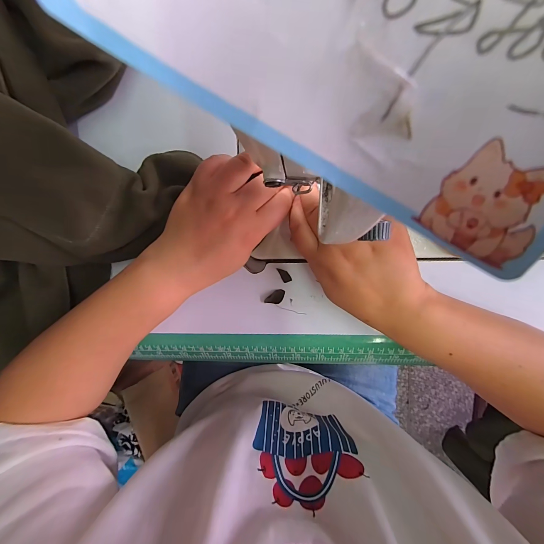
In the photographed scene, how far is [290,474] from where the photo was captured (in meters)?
0.259

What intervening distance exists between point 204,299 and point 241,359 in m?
0.083

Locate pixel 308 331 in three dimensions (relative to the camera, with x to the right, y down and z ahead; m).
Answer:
(0.037, 0.061, 0.282)

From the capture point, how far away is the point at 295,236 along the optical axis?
232 millimetres

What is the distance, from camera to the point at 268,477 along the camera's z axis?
0.253 meters

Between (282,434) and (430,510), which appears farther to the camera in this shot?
(282,434)

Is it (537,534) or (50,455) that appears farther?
(50,455)

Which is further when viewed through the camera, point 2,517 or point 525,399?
point 525,399

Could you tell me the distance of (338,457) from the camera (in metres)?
0.261

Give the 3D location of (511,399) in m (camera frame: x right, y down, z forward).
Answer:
(0.189, 0.101, 0.219)

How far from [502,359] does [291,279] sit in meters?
0.178

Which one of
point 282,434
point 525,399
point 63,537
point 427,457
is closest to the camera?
point 63,537

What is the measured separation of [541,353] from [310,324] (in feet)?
0.583

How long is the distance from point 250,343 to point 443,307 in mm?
181

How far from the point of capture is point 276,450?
0.279 m

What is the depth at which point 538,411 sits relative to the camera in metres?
0.211

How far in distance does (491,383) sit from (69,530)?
320 millimetres

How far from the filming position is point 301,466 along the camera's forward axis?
0.872ft

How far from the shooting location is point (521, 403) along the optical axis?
0.705 ft

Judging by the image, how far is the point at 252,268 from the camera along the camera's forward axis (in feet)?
0.923

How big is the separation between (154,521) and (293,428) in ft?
0.491

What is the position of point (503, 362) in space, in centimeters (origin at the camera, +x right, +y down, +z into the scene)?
(17.6, 6.9, 21.0)

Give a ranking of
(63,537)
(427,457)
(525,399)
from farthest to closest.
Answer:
1. (427,457)
2. (525,399)
3. (63,537)
